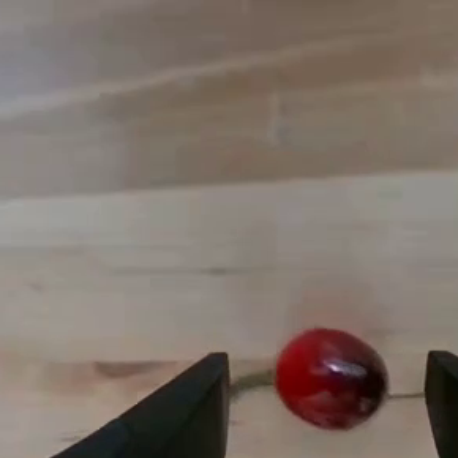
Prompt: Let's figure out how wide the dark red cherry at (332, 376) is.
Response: 2.3cm

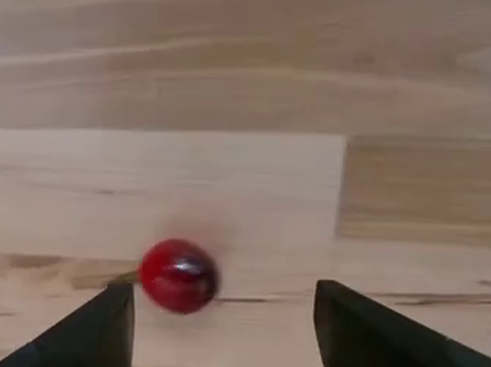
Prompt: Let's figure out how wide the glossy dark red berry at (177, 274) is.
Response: 2.4cm

